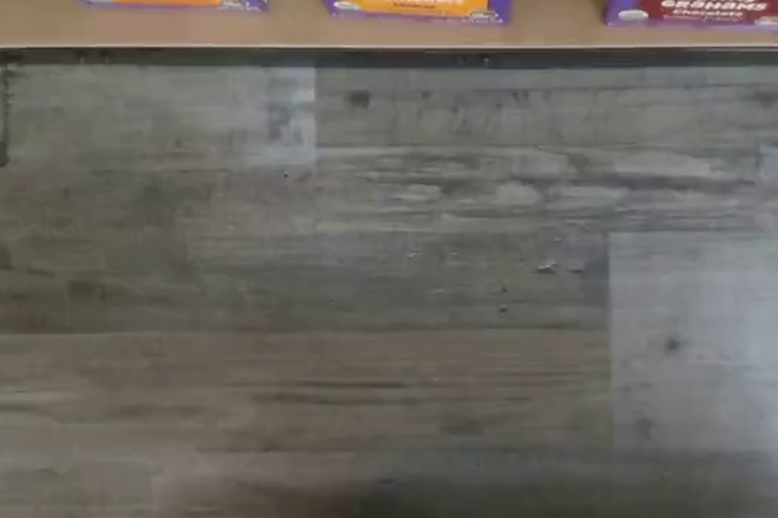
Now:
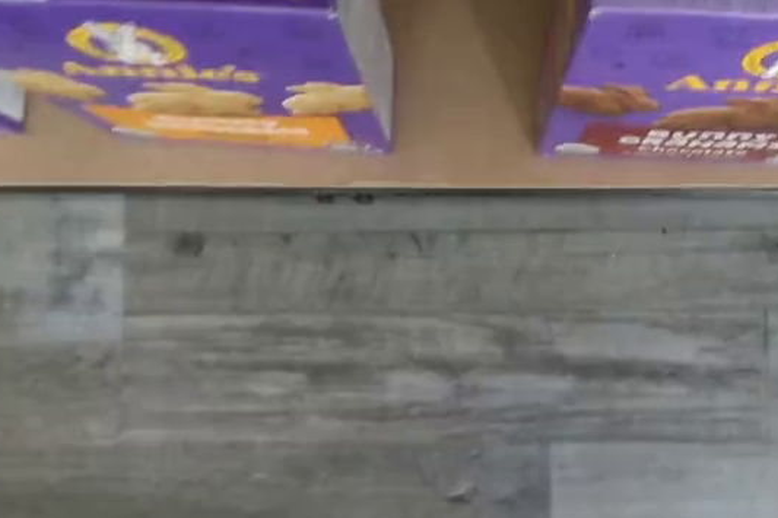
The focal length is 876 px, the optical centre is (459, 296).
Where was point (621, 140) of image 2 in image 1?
[662, 4]
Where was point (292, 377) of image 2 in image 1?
[431, 188]
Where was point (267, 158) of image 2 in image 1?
[427, 27]
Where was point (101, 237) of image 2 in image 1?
[300, 93]
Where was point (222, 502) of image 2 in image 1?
[385, 273]
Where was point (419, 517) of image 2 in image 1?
[519, 283]
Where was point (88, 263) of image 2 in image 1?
[291, 111]
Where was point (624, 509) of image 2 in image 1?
[658, 277]
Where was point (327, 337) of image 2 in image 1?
[455, 162]
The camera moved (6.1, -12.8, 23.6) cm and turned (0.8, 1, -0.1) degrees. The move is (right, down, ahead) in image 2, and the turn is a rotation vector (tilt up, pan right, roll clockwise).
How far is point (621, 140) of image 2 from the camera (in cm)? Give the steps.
In image 1: (662, 4)
Lens distortion: small
Without the rotation = (662, 4) rotated by (-0.8, -1, 0.1) degrees = (646, 19)
Shift in y = 19 - 140 = -121 px
Pixels from centre = 19 - 296 = -277 px
Depth = (focal length × move down - pixels from centre × move ahead) / shift = (876 × (-12.8) - (-277) × 23.6) / (-121) = (-11212.8 - (-6537.2)) / (-121) = -4675.6 / (-121) = 38.6 cm
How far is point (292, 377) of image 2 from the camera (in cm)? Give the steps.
In image 1: (431, 188)
Lens distortion: small
Without the rotation = (431, 188) rotated by (-0.8, -1, 0.1) degrees = (416, 200)
Shift in y = 200 - 377 = -177 px
Pixels from centre = 200 - 296 = -96 px
Depth = (focal length × move down - pixels from centre × move ahead) / shift = (876 × (-12.8) - (-96) × 23.6) / (-177) = (-11212.8 - (-2265.6)) / (-177) = -8947.2 / (-177) = 50.5 cm
